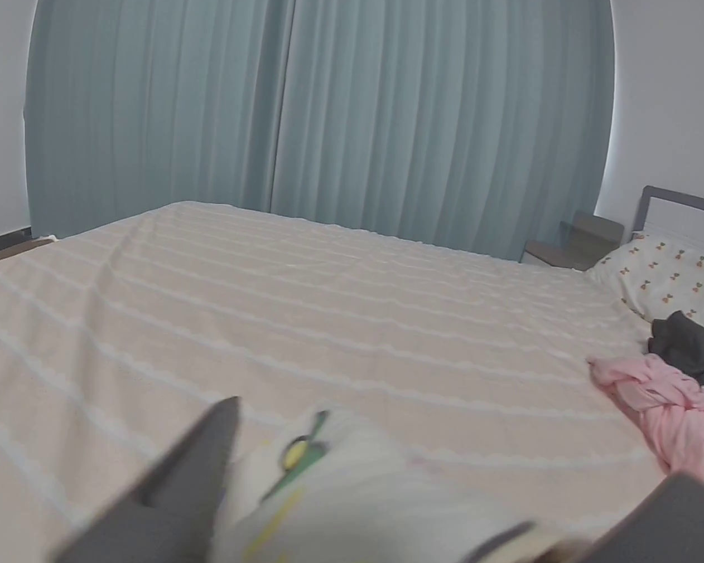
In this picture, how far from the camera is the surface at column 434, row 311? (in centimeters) 54.4
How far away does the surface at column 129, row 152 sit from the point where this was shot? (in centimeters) 104.5
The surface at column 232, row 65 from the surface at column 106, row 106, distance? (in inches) 28.7
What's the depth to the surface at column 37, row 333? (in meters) 0.214
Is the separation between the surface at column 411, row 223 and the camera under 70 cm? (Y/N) N.
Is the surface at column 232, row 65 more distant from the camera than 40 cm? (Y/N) Y.
